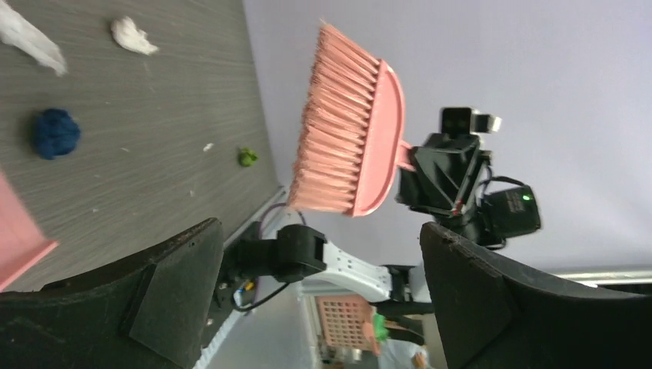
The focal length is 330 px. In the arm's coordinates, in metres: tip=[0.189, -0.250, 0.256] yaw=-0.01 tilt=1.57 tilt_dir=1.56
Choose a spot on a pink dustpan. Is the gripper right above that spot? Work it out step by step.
Pink dustpan: at (25, 246)
Going straight down, the gripper lands: left of the image
Offset right in the image: about 0.033 m
Offset up in the image: about 0.038 m
Image right, in the arm's axes = (cos(yaw), sin(yaw)) = (cos(-0.01), sin(-0.01)) = (1.000, -0.010)
Image up, in the arm's axes = (-sin(yaw), cos(yaw)) = (0.010, 1.000)
Move = offset right * image right + offset up * image up = 0.033 * (1.000, -0.010) + 0.038 * (0.010, 1.000) = (0.033, 0.038) m
New position = tip + move = (0.189, -0.250) + (0.033, 0.038) = (0.222, -0.212) m
Distance to move = sqrt(0.033^2 + 0.038^2) = 0.050 m
Lined up (within 0.02 m)? 0.050 >= 0.02, so no
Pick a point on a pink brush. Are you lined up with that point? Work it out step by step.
Pink brush: at (354, 149)
Going straight down, the gripper lands: left of the image
Offset right in the image: about 0.031 m
Offset up in the image: about 0.077 m
Image right, in the arm's axes = (cos(yaw), sin(yaw)) = (cos(-0.01), sin(-0.01)) = (1.000, -0.010)
Image up, in the arm's axes = (-sin(yaw), cos(yaw)) = (0.010, 1.000)
Move = offset right * image right + offset up * image up = 0.031 * (1.000, -0.010) + 0.077 * (0.010, 1.000) = (0.032, 0.077) m
New position = tip + move = (0.189, -0.250) + (0.032, 0.077) = (0.221, -0.173) m
Distance to move = sqrt(0.032^2 + 0.077^2) = 0.083 m
Lined up (within 0.02 m)? 0.083 >= 0.02, so no
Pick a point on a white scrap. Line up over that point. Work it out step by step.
White scrap: at (130, 36)
Going straight down, the gripper lands: left of the image
Offset right in the image: about -0.009 m, after correcting for the viewing angle (in raw pixels, the point is right of the landing spot)
Offset up in the image: about 0.267 m
Image right, in the arm's axes = (cos(yaw), sin(yaw)) = (cos(-0.01), sin(-0.01)) = (1.000, -0.010)
Image up, in the arm's axes = (-sin(yaw), cos(yaw)) = (0.010, 1.000)
Move = offset right * image right + offset up * image up = -0.009 * (1.000, -0.010) + 0.267 * (0.010, 1.000) = (-0.006, 0.267) m
New position = tip + move = (0.189, -0.250) + (-0.006, 0.267) = (0.183, 0.017) m
Distance to move = sqrt((-0.006)^2 + 0.267^2) = 0.267 m
Lined up already (within 0.02 m)? 0.267 >= 0.02, so no
